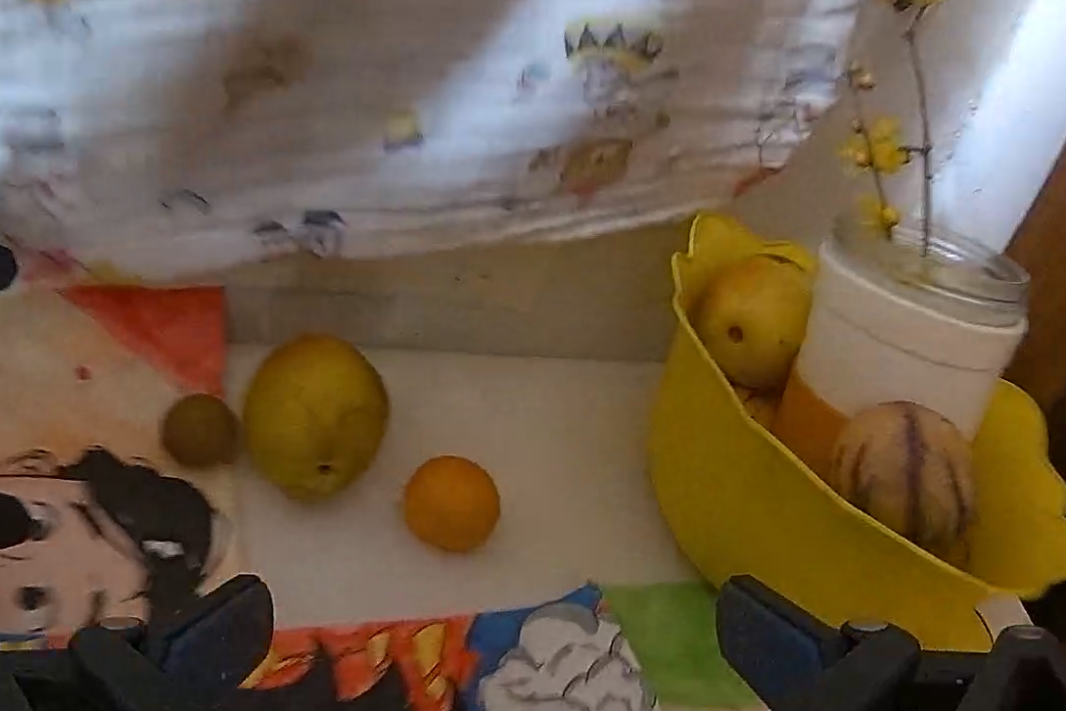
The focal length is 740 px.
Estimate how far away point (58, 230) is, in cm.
22.3
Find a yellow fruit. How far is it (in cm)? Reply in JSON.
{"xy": [315, 415], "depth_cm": 23.4}
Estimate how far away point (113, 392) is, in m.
0.26
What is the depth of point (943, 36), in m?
0.28
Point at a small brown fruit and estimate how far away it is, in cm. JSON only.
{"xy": [903, 464], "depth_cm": 18.8}
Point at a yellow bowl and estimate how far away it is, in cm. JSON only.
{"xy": [739, 499], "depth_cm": 23.9}
